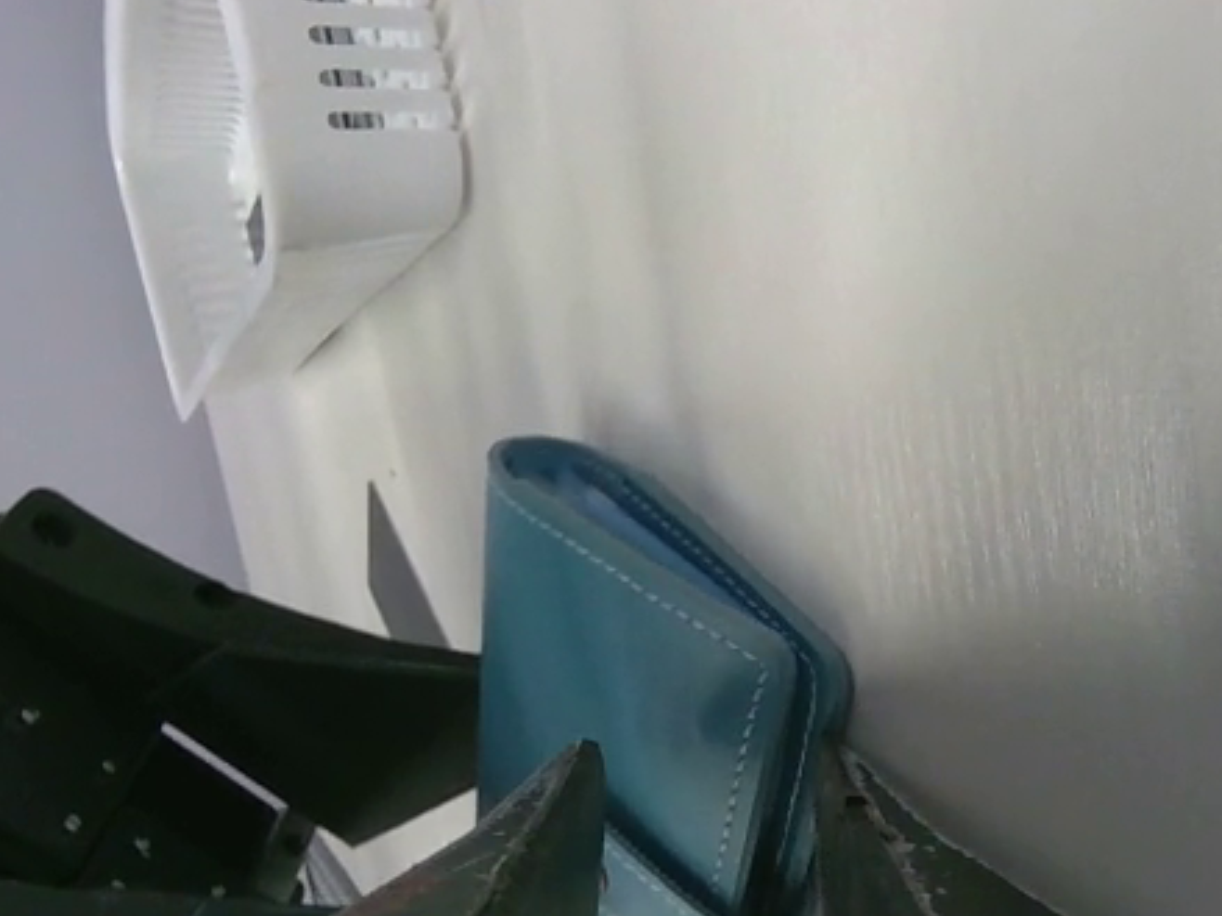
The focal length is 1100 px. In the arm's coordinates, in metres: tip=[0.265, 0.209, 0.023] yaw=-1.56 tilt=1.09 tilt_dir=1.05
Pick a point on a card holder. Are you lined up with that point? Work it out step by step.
Card holder: pixel (633, 636)
Where the gripper would land if lowered vertically: (713, 764)
Offset right in the image ~ -0.018 m
Offset up in the image ~ 0.012 m
Image right, in the arm's axes = (cos(yaw), sin(yaw)) = (cos(-1.56), sin(-1.56)) = (0.011, -1.000)
Image up, in the arm's axes = (-sin(yaw), cos(yaw)) = (1.000, 0.011)
Move = offset right * image right + offset up * image up = -0.018 * (0.011, -1.000) + 0.012 * (1.000, 0.011) = (0.012, 0.018) m
Target = tip + move = (0.265, 0.209) + (0.012, 0.018) = (0.277, 0.227) m
Length of the move = sqrt(0.012**2 + 0.018**2) = 0.022 m
Lined up (within 0.02 m)? 0.022 >= 0.02, so no
